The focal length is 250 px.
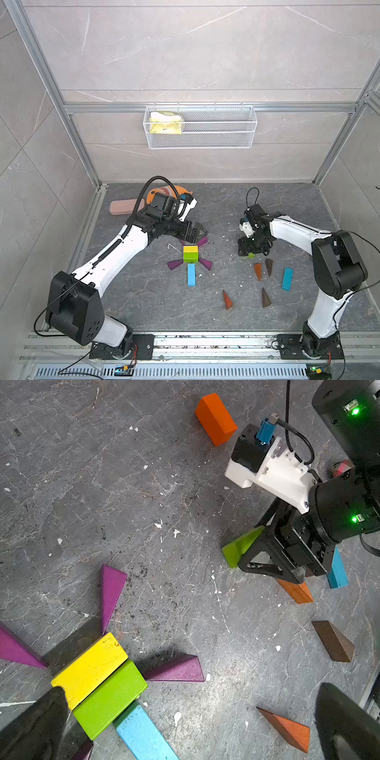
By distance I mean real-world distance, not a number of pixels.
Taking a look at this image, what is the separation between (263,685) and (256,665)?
0.025 m

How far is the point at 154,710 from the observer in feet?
0.872

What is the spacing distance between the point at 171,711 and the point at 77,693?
0.338 ft

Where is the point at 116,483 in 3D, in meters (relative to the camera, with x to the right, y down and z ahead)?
(-0.088, -0.098, 0.299)

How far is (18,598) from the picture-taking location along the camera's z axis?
0.776 ft

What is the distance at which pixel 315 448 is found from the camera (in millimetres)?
479

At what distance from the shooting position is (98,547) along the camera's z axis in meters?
0.275

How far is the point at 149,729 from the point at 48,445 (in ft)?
0.981

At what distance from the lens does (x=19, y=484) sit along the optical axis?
25.6 centimetres

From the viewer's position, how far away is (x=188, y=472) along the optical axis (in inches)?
13.57

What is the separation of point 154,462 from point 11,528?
179mm

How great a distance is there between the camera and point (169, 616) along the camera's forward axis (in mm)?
293

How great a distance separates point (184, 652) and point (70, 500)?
203 millimetres

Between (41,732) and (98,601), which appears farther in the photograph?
(98,601)

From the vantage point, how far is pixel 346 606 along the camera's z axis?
420mm

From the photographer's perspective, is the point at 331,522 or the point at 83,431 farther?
the point at 83,431

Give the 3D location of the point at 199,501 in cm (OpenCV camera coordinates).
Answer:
(1.3, -8.8, 34.3)

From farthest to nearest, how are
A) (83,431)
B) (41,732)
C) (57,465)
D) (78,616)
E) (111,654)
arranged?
(83,431), (57,465), (78,616), (111,654), (41,732)

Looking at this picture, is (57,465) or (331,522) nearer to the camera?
(331,522)

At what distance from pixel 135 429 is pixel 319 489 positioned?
0.236m

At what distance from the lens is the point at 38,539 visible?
253mm

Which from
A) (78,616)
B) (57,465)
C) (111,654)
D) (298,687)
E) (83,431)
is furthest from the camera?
(298,687)

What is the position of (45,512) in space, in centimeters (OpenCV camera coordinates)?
(-15.1, -5.7, 26.0)
